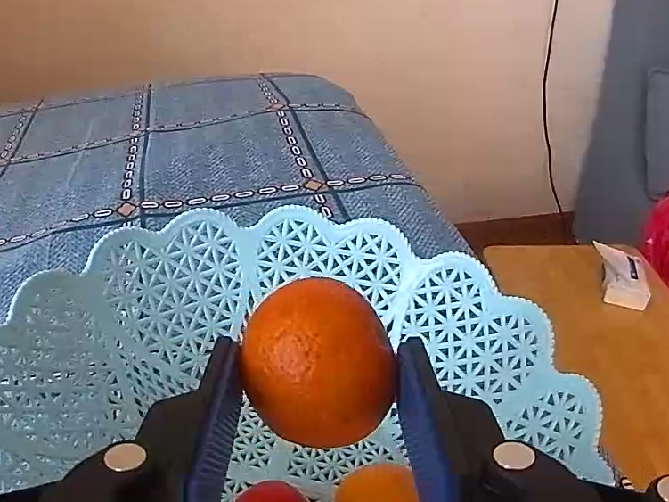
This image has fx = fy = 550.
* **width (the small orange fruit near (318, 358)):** 3.2 centimeters
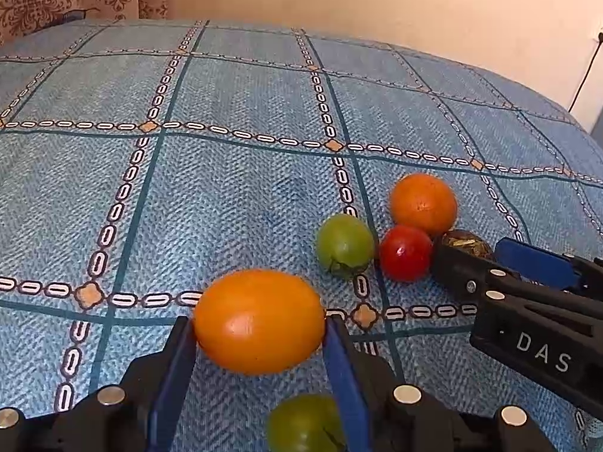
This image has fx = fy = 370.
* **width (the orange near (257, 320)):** 4.2 centimeters
